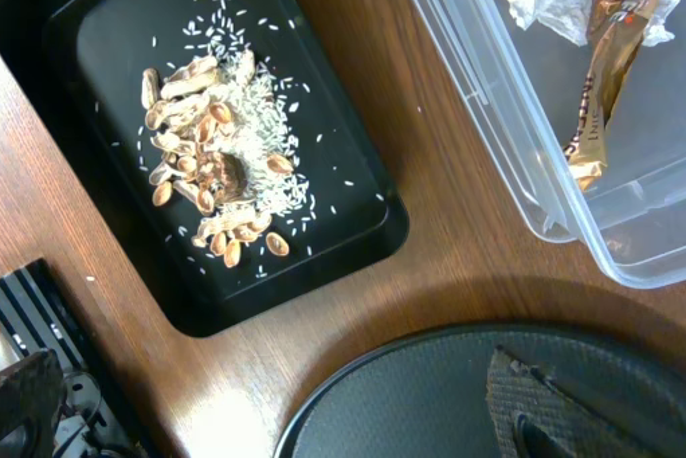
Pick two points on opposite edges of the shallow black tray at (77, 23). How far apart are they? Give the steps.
Physical span: about 19.1 cm
Edge pixels: (82, 182), (321, 53)
Apparent span = sqrt((321 - 82)^2 + (182 - 53)^2) = 272 px
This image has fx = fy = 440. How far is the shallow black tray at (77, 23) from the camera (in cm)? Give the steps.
Distance from the camera = focal length * physical span / apparent span = 440 * 19.1 / 272 = 30.9 cm
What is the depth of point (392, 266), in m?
0.326
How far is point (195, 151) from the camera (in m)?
0.318
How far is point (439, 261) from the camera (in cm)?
31.9
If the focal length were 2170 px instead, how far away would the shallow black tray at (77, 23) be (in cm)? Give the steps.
Distance from the camera = focal length * physical span / apparent span = 2170 * 19.1 / 272 = 152.4 cm
